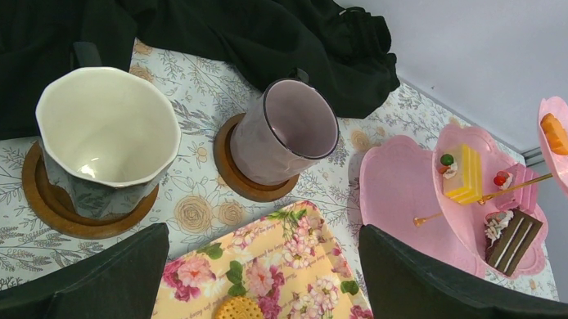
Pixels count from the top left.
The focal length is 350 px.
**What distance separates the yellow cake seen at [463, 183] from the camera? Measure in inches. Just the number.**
15.4

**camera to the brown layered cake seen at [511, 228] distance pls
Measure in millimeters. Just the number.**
384

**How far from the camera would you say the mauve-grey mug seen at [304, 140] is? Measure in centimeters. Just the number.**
39.2

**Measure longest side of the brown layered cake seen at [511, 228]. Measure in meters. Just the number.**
0.067

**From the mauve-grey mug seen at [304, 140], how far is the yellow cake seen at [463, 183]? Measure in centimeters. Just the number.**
18.4

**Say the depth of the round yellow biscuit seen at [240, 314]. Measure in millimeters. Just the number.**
324

